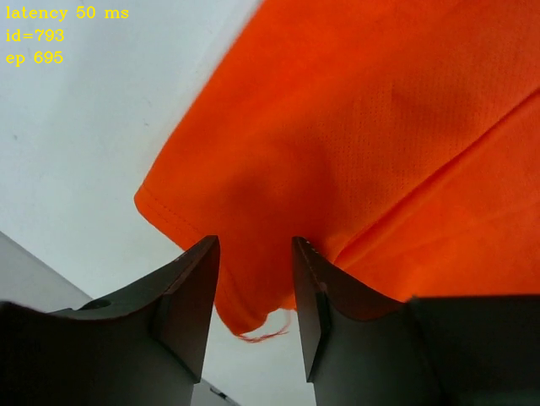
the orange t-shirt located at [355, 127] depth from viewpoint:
14 centimeters
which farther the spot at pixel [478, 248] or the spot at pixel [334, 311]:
the spot at pixel [478, 248]
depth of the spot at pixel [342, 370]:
6 centimeters
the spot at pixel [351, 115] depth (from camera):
14 centimeters
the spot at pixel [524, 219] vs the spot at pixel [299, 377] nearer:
the spot at pixel [524, 219]
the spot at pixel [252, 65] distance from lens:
15 centimeters
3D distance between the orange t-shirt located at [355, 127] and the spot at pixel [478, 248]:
9 centimeters
